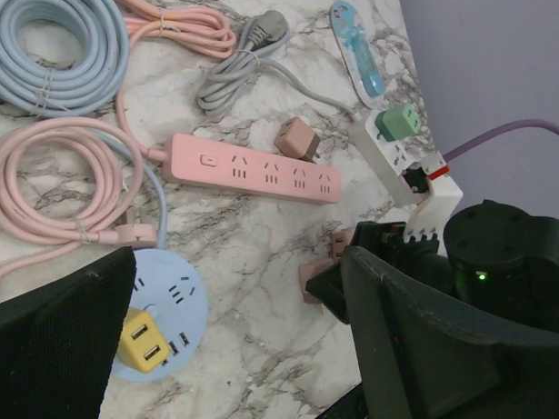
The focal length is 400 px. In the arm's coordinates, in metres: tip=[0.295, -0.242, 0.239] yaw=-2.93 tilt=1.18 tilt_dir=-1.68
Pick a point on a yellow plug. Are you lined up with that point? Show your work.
Yellow plug: pixel (142, 348)
Spot straight below the gripper: (79, 270)
Offset right in the image ≈ 0.027 m
Offset up in the image ≈ -0.055 m
Image right, in the arm's axes = (cos(yaw), sin(yaw)) = (cos(-2.93), sin(-2.93)) = (-0.978, -0.210)
Image up, in the arm's axes = (-sin(yaw), cos(yaw)) = (0.210, -0.978)
Move = offset right × image right + offset up × image up = 0.027 × (-0.978, -0.210) + (-0.055) × (0.210, -0.978) = (-0.038, 0.048) m
Goal = tip + move = (0.295, -0.242) + (-0.038, 0.048) = (0.257, -0.194) m
Length of the move = √((-0.038)² + 0.048²) = 0.061 m
Lined up (within 0.02 m)? 0.061 ≥ 0.02, so no
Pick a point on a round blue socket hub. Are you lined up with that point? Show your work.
Round blue socket hub: pixel (169, 291)
Spot straight below the gripper: (79, 270)
Offset right in the image ≈ 0.068 m
Offset up in the image ≈ -0.018 m
Image right, in the arm's axes = (cos(yaw), sin(yaw)) = (cos(-2.93), sin(-2.93)) = (-0.978, -0.210)
Image up, in the arm's axes = (-sin(yaw), cos(yaw)) = (0.210, -0.978)
Move = offset right × image right + offset up × image up = 0.068 × (-0.978, -0.210) + (-0.018) × (0.210, -0.978) = (-0.070, 0.003) m
Goal = tip + move = (0.295, -0.242) + (-0.070, 0.003) = (0.225, -0.239) m
Length of the move = √((-0.070)² + 0.003²) = 0.070 m
Lined up (within 0.02 m)? 0.070 ≥ 0.02, so no
